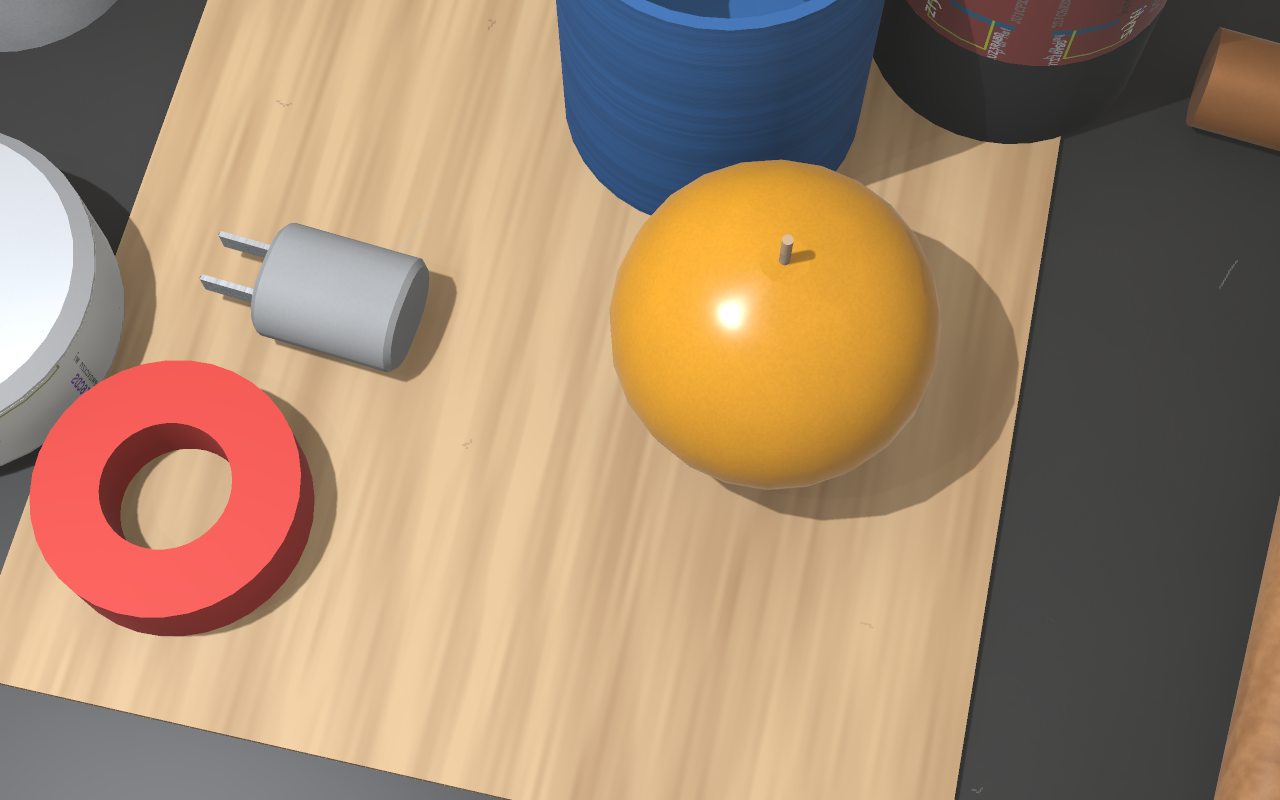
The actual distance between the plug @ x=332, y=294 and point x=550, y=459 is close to seven centimetres.
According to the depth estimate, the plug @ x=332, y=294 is forty-five centimetres from the camera.
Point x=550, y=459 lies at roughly forty-six centimetres from the camera.
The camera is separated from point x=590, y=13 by forty-one centimetres.
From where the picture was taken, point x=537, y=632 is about forty-four centimetres away.
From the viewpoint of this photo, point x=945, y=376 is forty-six centimetres away.
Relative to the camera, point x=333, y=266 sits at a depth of forty-five centimetres.
